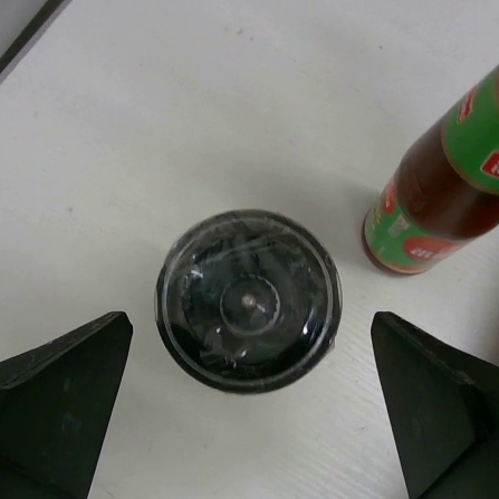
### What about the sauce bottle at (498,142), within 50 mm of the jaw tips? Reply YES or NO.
NO

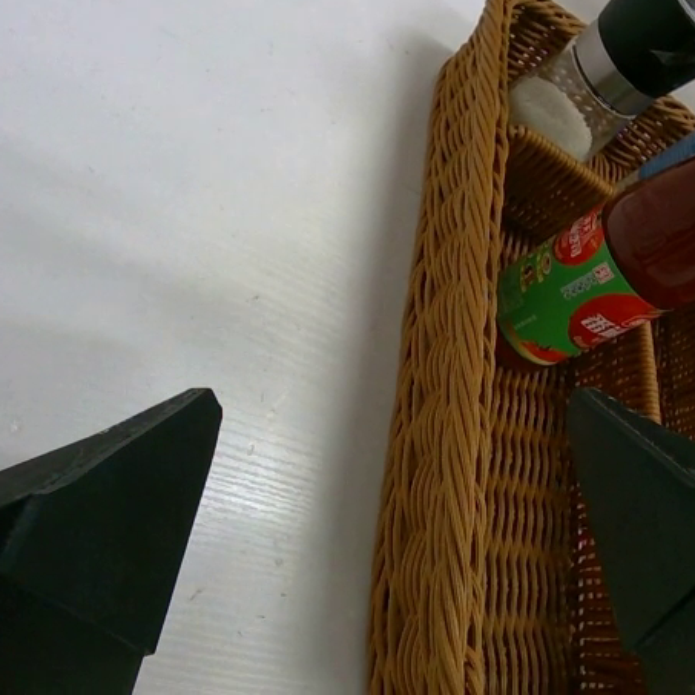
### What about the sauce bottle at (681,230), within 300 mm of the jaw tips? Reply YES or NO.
YES

